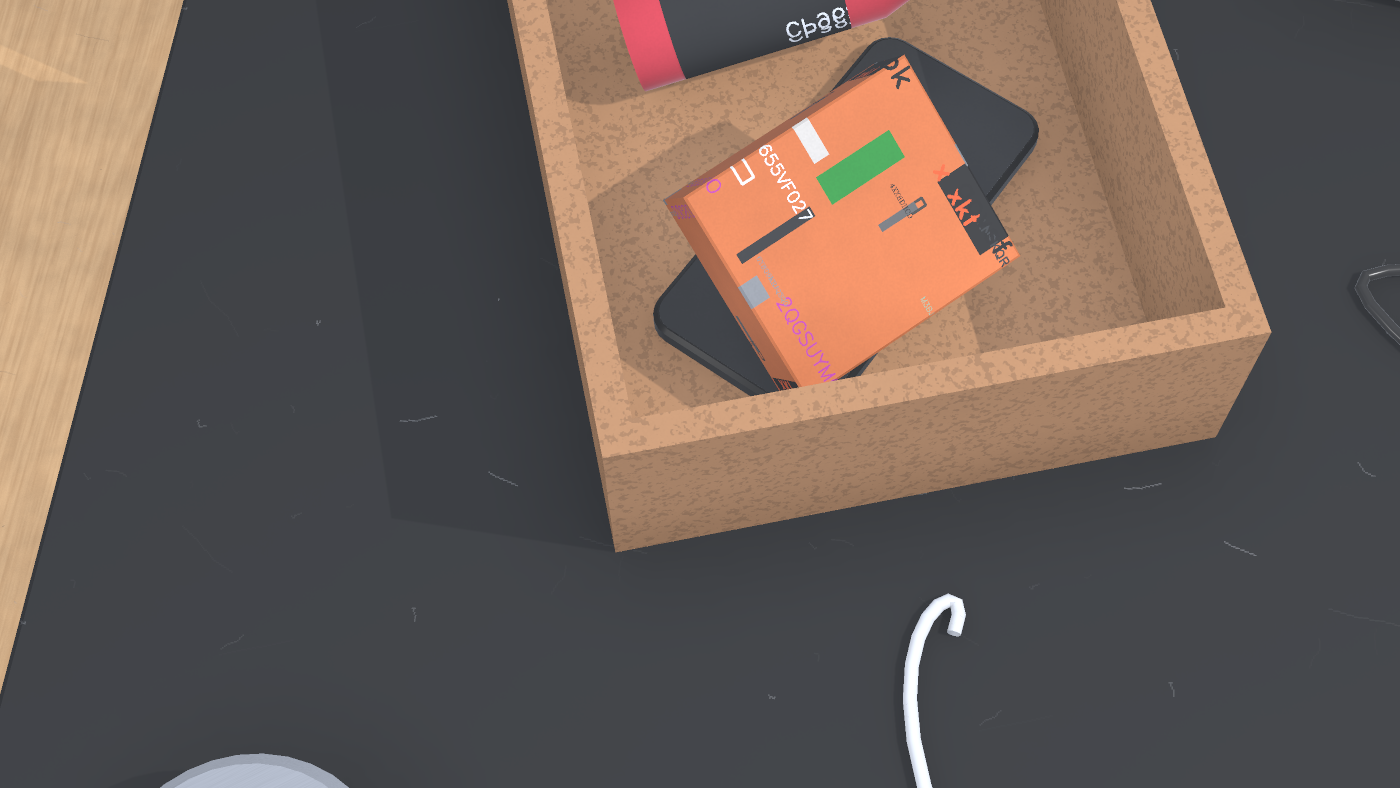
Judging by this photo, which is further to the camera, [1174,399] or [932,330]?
[932,330]

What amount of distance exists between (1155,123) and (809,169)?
0.109m

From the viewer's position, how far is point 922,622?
63.2 cm

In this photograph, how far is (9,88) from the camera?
1.727 m

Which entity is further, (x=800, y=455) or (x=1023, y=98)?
(x=1023, y=98)

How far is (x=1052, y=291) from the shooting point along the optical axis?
0.683 metres

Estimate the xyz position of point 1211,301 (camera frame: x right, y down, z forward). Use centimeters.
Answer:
(15.4, -2.8, 61.0)

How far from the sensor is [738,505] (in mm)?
633

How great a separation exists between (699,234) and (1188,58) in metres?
0.214

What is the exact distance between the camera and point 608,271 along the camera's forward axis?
2.259 ft

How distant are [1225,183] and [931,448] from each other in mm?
165

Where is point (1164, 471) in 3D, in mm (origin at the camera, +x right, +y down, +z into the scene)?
(151, 25, 658)

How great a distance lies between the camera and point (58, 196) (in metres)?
1.680

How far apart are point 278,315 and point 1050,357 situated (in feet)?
0.864

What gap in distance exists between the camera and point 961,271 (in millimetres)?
641

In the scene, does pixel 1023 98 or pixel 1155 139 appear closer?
pixel 1155 139

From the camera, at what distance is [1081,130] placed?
71.1 cm

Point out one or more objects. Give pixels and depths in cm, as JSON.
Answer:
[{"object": "box", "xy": [843, 227], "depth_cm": 63.1}]
